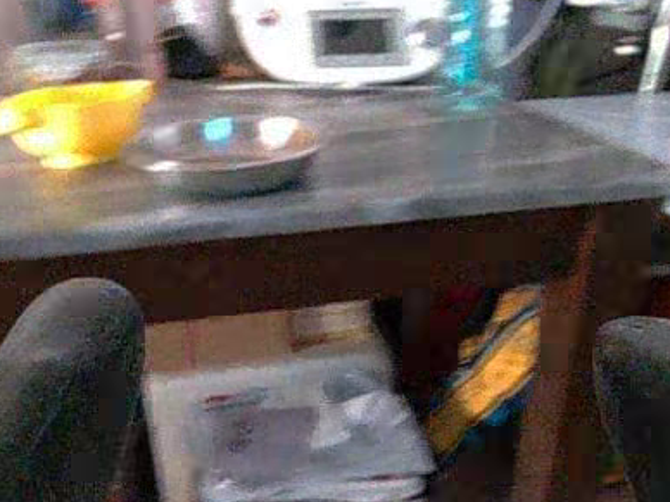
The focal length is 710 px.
Prompt: Find the depth of pixel (259, 219). Report lengths in meters. Number only.
Response: 0.476

Prompt: Is pixel (584, 216) or pixel (263, 33) the nearer one?
Response: pixel (584, 216)

Prompt: Which object, pixel (16, 490) or pixel (634, 349), has more distance to the camera?
Response: pixel (634, 349)

Prompt: So how far away from us is pixel (247, 497) in this picture? Report lengths in meters. Number only.
Response: 0.852

Prompt: Distance, pixel (263, 33) to pixel (258, 195)? Report lengths in meters. Number only.
Response: 0.406

